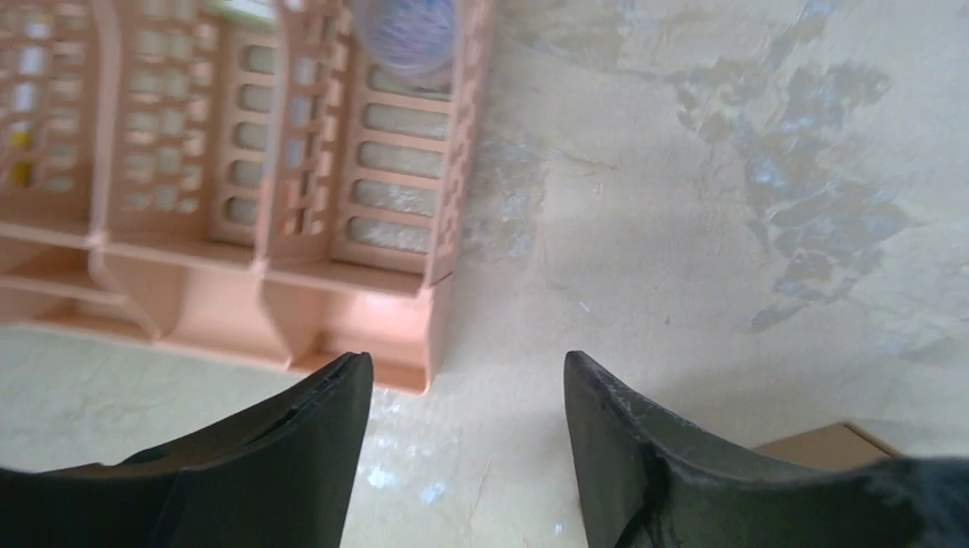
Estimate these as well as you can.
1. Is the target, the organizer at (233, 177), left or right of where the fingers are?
left
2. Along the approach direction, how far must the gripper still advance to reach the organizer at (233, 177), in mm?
177
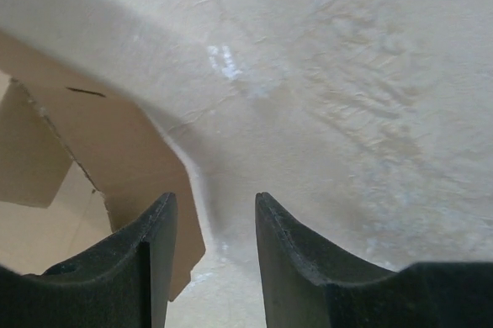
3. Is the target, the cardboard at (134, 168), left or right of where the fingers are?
left
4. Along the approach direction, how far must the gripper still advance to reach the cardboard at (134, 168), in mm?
19
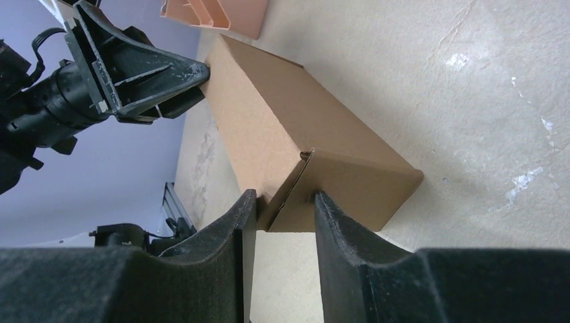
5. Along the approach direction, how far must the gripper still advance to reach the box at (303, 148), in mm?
7
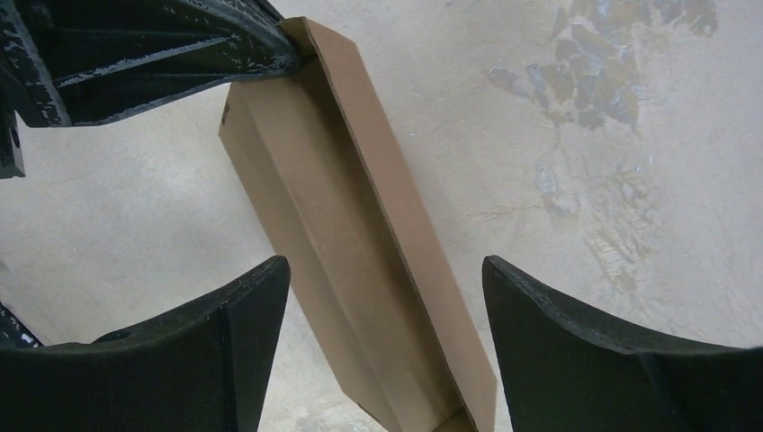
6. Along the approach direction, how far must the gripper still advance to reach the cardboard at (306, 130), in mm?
47
